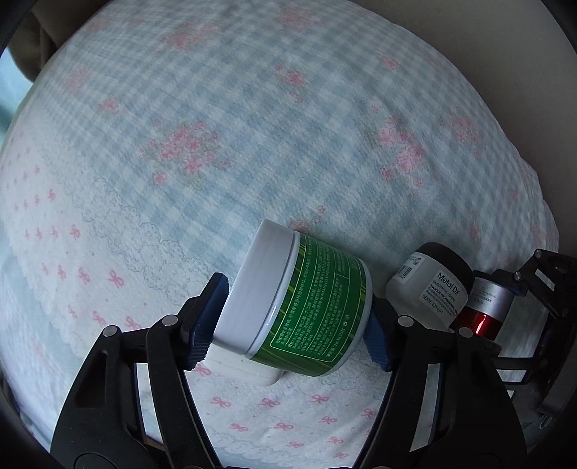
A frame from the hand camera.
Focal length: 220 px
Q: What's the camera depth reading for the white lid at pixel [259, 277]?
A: 7.2 cm
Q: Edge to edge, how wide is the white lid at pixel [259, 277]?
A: 1.4 cm
